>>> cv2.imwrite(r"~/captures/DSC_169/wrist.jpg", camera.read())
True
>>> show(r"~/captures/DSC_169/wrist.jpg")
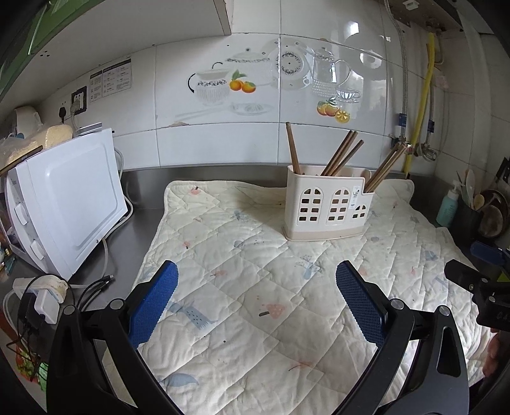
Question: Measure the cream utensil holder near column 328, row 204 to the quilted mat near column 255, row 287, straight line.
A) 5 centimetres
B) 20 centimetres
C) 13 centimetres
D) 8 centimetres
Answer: B)

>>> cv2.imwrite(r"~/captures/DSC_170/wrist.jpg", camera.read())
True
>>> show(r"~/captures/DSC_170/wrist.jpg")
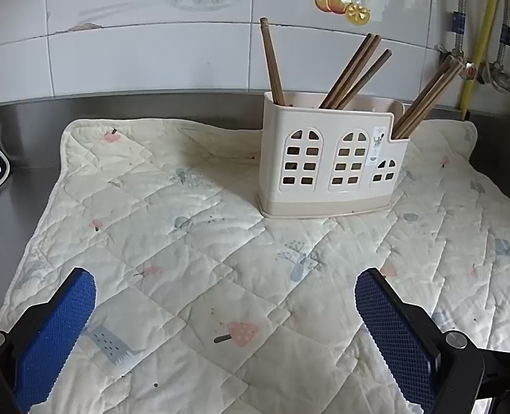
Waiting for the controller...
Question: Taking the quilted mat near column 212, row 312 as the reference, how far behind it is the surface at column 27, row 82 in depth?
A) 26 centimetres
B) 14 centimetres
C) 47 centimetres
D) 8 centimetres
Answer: B)

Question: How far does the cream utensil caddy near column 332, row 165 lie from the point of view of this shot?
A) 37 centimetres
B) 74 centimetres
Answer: A)

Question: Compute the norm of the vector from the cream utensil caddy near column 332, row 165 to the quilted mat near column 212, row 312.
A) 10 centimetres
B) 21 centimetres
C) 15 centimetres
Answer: B)

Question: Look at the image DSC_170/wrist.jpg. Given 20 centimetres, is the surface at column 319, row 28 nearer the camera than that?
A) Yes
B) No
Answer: B)

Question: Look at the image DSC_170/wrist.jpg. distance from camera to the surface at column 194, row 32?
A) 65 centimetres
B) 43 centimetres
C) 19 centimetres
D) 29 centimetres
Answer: B)

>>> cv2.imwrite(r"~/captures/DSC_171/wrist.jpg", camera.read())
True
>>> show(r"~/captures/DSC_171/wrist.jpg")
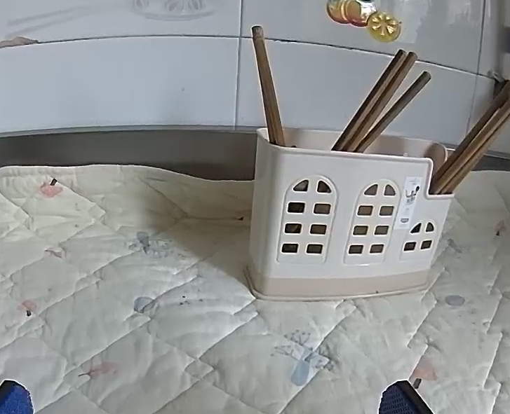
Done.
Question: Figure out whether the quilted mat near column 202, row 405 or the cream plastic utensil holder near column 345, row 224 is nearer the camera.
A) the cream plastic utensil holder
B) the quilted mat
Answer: B)

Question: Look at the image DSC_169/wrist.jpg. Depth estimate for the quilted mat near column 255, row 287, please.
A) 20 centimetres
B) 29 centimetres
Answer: B)

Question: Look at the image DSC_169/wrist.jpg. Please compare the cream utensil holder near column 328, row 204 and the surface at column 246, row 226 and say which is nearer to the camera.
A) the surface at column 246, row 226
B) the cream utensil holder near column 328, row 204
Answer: B)

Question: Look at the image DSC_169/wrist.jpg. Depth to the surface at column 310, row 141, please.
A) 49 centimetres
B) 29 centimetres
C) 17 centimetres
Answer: A)

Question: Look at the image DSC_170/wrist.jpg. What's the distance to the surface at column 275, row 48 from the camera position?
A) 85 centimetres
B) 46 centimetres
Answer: B)

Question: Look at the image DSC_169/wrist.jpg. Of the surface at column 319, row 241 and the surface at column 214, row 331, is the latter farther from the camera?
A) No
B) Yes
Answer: A)

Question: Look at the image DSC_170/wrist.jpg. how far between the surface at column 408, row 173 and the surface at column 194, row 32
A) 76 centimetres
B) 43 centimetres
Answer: B)

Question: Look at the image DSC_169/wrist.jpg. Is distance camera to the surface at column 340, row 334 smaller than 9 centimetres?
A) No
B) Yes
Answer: A)

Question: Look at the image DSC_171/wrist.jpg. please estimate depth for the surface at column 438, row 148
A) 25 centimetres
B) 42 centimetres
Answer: B)

